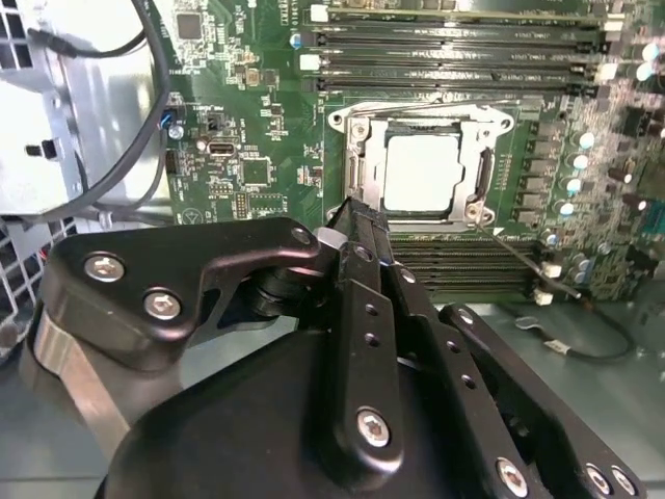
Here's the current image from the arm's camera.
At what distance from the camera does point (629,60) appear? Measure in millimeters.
218 millimeters
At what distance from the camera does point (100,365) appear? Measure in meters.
0.07 meters
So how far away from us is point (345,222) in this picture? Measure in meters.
0.16 meters
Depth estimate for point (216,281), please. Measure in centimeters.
9 centimeters
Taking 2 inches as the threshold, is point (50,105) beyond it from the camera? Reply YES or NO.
YES
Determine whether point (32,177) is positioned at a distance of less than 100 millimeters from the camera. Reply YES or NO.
NO
